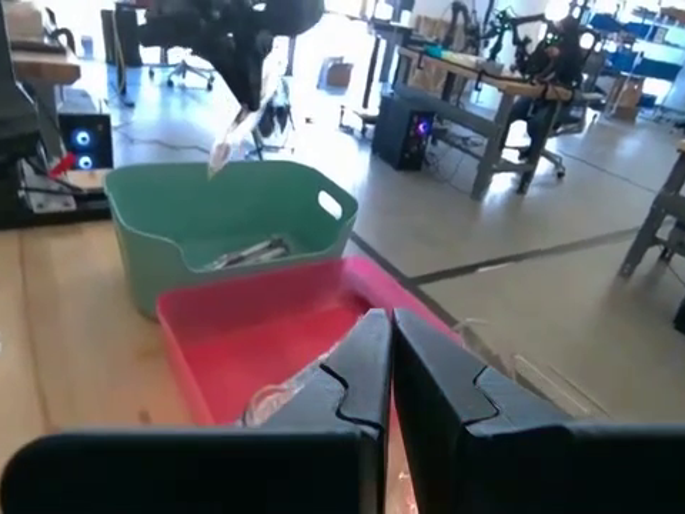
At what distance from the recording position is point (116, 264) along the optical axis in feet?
1.918

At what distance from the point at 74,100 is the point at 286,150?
158.2cm

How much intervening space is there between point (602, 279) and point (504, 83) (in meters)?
1.397

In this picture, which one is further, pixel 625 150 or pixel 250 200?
pixel 625 150

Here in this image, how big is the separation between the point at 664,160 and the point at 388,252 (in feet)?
13.198

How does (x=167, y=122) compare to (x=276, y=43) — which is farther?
(x=167, y=122)

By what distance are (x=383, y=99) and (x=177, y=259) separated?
3412 mm

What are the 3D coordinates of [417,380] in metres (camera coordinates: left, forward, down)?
(-0.013, 0.083, 0.022)

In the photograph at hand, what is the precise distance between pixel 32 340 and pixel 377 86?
4.334 m

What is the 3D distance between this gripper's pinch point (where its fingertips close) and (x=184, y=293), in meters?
0.387

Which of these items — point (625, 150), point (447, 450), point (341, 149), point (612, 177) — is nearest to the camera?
point (447, 450)

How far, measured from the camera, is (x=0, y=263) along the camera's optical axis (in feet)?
1.793

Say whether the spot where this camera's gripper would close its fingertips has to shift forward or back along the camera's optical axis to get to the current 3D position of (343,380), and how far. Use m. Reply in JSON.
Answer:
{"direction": "back", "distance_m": 0.038}

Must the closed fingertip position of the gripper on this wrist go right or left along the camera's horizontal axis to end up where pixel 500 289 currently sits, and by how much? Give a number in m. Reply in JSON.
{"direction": "right", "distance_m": 0.798}

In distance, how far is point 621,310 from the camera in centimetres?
237.3

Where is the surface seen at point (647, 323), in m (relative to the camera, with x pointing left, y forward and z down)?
(-1.546, 2.301, 0.336)

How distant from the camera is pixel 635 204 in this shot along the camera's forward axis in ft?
12.682

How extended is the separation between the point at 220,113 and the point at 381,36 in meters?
1.510

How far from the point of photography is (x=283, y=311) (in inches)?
21.28

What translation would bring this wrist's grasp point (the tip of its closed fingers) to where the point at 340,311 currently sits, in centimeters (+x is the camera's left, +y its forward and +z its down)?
(1.6, 46.1, 4.9)

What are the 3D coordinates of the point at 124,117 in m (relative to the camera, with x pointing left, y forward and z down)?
(1.617, 3.488, -1.036)

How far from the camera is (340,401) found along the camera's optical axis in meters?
0.064

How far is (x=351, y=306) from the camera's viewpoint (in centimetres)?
58.0

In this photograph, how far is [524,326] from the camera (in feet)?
6.967

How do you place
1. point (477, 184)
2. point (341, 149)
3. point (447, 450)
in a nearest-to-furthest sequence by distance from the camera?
point (447, 450) < point (477, 184) < point (341, 149)

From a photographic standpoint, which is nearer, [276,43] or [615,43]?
[276,43]

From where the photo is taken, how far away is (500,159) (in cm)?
350.3
